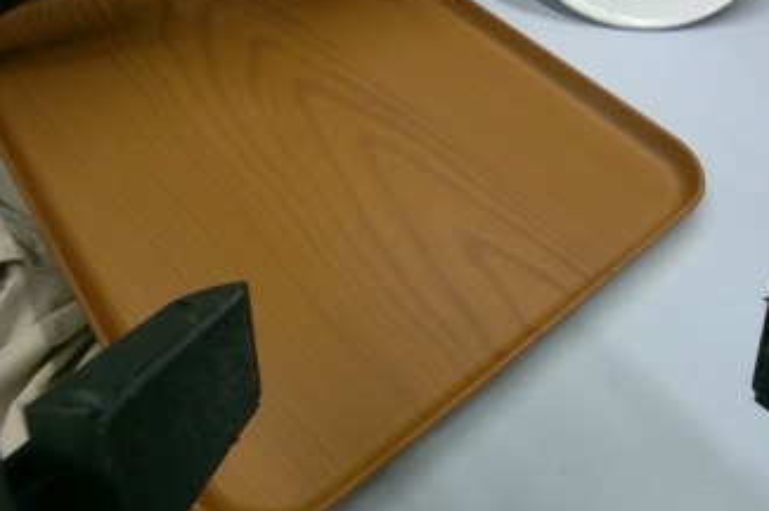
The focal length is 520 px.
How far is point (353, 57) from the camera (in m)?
0.308
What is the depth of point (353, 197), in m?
0.247
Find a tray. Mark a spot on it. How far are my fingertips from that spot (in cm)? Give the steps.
Where the fingertips would meet: at (501, 296), depth ≈ 11.2 cm
Tray: at (339, 185), depth ≈ 25.0 cm
Forward = object depth - fingertip depth = 25.0 - 11.2 = 13.8 cm
Right of the fingertips ≈ -6.8 cm
Down from the fingertips ≈ -4.6 cm
Straight-line distance = √(forward² + right² + down²) = √(13.8² + (-6.8)² + (-4.6)²) = 16.1 cm
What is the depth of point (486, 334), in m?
0.210
